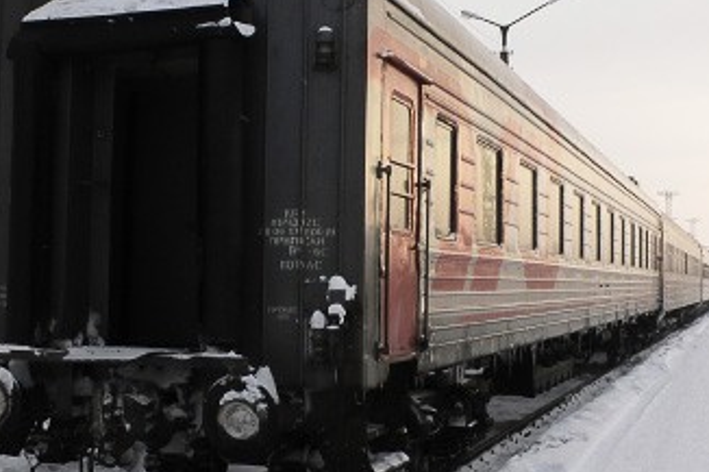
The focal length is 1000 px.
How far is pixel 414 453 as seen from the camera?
7046 mm

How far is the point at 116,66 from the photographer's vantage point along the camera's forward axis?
6.06 m

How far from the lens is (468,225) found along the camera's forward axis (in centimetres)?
756

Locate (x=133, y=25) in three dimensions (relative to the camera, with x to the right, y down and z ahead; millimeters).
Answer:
(-1259, -1204, 5713)

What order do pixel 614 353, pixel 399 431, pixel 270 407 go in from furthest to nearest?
pixel 614 353, pixel 399 431, pixel 270 407

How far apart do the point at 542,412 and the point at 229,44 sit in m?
7.39

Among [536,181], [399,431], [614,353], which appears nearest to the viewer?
[399,431]

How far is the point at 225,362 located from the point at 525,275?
4554mm

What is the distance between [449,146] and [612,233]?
876 cm

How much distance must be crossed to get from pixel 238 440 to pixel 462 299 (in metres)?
2.56

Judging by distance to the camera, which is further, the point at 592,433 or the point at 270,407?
the point at 592,433

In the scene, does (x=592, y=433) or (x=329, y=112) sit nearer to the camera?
(x=329, y=112)

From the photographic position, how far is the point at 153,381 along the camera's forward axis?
219 inches

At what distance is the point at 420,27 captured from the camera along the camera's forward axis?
21.5 ft

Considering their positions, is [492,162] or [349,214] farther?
[492,162]

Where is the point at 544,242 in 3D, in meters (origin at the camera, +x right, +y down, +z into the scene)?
(1.94, 0.07, 10.18)

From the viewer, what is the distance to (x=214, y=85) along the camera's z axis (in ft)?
18.2

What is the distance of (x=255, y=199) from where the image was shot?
5.72m

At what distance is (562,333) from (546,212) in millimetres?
1444

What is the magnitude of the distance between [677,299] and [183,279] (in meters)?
22.6

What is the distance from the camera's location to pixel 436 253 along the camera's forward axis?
6746mm

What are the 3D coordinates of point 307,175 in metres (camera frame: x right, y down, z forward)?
(-0.26, -0.34, 5.65)

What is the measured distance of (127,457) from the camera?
5.98 meters
